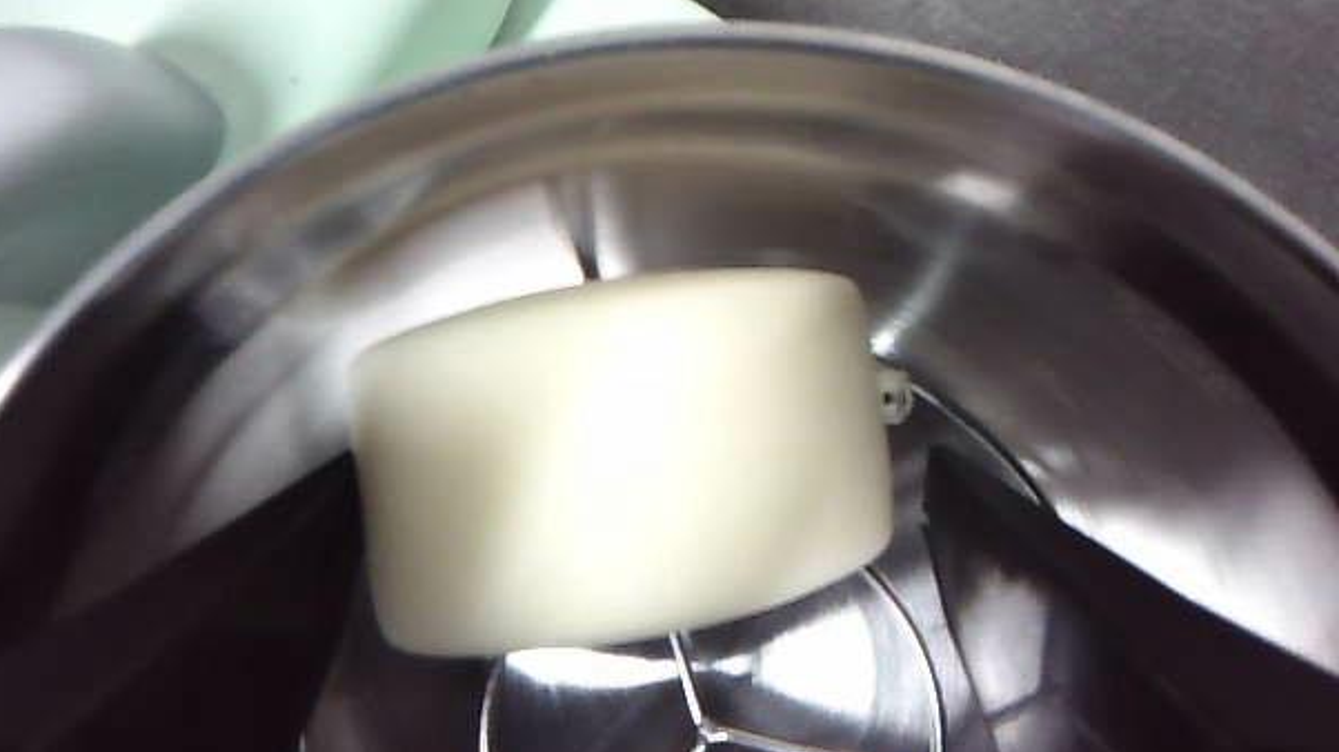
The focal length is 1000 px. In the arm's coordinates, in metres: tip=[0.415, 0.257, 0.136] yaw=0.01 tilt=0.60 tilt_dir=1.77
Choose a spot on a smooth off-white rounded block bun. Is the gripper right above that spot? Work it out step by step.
Smooth off-white rounded block bun: at (639, 457)
Where the gripper would land: (653, 484)
Error right in the image: about 0.002 m
Error up in the image: about 0.003 m
Image right, in the arm's axes = (cos(yaw), sin(yaw)) = (cos(0.01), sin(0.01)) = (1.000, 0.010)
Image up, in the arm's axes = (-sin(yaw), cos(yaw)) = (-0.010, 1.000)
Move = error right * image right + error up * image up = 0.002 * (1.000, 0.010) + 0.003 * (-0.010, 1.000) = (0.002, 0.003) m
Target = tip + move = (0.415, 0.257) + (0.002, 0.003) = (0.417, 0.260) m
Length of the move = sqrt(0.002^2 + 0.003^2) = 0.004 m
Lined up (within 0.02 m)? 0.004 < 0.02, so yes
